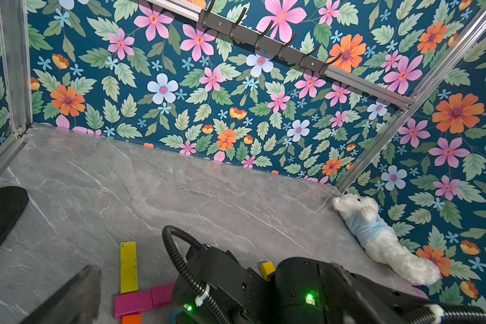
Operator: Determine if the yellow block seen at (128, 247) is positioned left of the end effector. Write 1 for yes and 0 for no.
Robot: 1
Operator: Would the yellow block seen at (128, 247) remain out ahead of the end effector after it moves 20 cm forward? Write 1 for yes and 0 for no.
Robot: 1
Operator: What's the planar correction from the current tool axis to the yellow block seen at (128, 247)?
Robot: 17.1 cm to the left and 27.9 cm down
